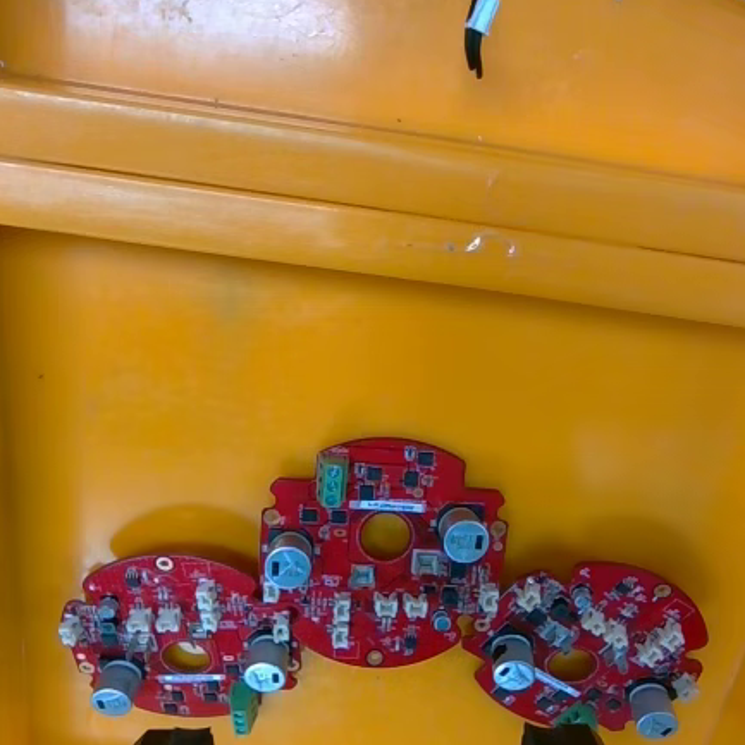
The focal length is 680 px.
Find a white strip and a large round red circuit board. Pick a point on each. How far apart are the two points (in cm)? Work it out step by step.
White strip: pixel (487, 7), depth ~ 19.3 cm
Large round red circuit board: pixel (603, 635), depth ~ 26.1 cm
Difference in the image plane ~ 20.9 cm
Depth difference = 26.1 - 19.3 = 6.8 cm
Total distance = sqrt(difference in the image plane**2 + depth difference**2) = sqrt(20.9**2 + 6.8**2) = 22.0 cm
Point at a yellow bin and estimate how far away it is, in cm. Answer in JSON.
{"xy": [207, 202], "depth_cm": 15.7}
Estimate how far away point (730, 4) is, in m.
0.197
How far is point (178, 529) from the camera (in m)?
0.262
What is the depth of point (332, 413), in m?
0.244
